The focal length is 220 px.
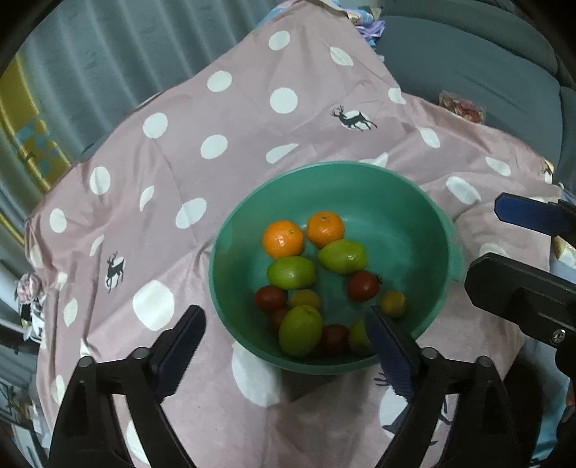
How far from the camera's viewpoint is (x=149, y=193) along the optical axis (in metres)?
0.439

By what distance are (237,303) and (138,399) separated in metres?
0.152

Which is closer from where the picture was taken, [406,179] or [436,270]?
[436,270]

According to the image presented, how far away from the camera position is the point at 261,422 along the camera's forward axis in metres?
0.156

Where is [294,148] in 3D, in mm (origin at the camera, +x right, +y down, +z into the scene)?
(15, -187, 396)

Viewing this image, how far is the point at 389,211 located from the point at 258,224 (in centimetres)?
14.8

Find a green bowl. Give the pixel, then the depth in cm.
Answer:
[360, 187], 23.2 cm

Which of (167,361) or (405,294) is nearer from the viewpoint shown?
(167,361)

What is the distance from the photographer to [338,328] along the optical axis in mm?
179

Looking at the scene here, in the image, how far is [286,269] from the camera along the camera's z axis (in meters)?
0.218

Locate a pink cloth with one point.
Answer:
(195, 243)

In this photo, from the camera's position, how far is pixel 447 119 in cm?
36.5

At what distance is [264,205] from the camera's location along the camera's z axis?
0.795 ft

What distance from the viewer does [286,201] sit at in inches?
9.90

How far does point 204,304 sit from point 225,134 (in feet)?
1.332

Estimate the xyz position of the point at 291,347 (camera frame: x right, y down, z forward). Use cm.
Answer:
(0.4, 8.1, 16.4)

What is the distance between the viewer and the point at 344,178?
0.234m

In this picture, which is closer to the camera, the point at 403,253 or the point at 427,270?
the point at 427,270

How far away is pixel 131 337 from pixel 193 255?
165mm
